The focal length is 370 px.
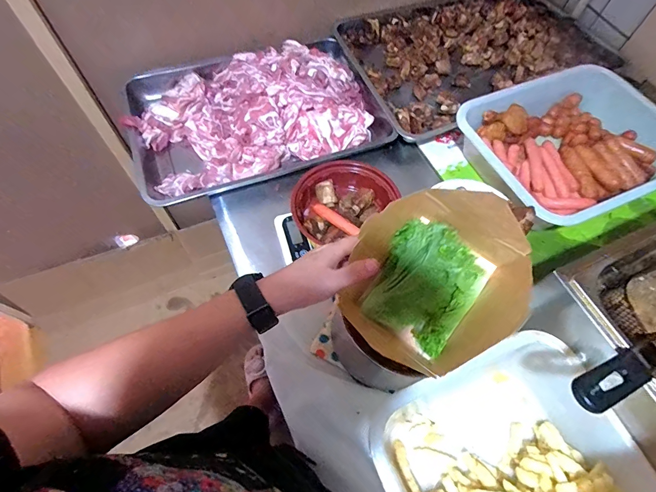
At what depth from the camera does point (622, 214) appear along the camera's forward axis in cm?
68.7

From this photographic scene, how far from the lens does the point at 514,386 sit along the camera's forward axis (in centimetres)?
54.6

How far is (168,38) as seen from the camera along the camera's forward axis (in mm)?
892

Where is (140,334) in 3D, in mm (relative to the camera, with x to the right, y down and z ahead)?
(-164, 77, 319)

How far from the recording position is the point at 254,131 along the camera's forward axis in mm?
683

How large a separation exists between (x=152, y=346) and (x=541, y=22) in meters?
1.036

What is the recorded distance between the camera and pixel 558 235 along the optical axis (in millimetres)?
658

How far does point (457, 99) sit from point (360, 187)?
36.8cm

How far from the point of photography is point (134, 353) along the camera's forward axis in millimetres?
315

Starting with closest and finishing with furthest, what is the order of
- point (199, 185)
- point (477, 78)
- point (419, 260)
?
1. point (419, 260)
2. point (199, 185)
3. point (477, 78)

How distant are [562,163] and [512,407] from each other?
1.433 feet

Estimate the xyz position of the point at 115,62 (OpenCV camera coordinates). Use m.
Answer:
(-0.476, -0.410, 0.816)

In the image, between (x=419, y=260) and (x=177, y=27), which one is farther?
(x=177, y=27)

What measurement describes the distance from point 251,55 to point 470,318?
2.296ft

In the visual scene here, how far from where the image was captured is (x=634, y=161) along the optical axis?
27.34 inches

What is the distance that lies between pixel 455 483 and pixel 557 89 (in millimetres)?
750

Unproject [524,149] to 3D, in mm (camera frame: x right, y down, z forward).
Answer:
(370, -183, 690)

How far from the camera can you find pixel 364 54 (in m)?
0.844

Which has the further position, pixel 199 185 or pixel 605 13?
pixel 605 13

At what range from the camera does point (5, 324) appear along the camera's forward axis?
1268mm

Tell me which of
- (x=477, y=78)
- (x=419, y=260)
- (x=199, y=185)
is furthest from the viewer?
(x=477, y=78)

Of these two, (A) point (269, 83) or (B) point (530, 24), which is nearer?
(A) point (269, 83)

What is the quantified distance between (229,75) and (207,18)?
0.890 ft
